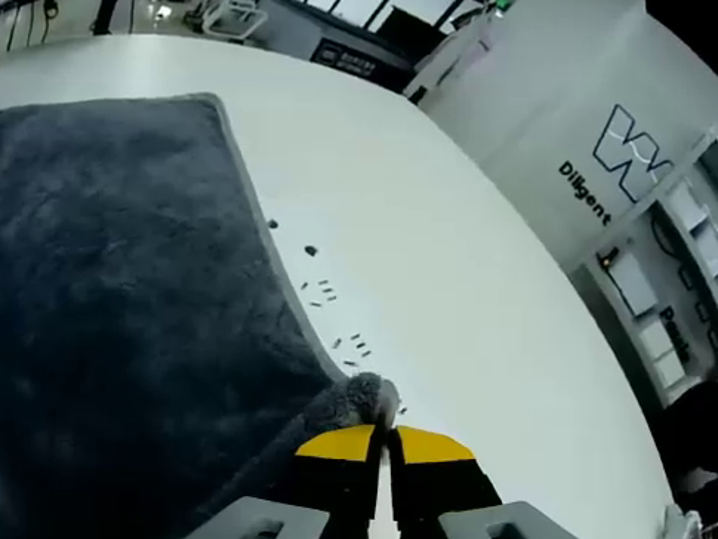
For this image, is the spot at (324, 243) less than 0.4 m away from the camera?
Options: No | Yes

Yes

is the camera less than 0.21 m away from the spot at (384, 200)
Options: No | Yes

No

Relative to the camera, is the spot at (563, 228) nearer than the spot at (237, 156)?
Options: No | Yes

No

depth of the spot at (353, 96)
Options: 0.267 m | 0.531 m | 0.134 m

0.531 m

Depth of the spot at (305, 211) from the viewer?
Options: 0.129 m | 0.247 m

0.247 m

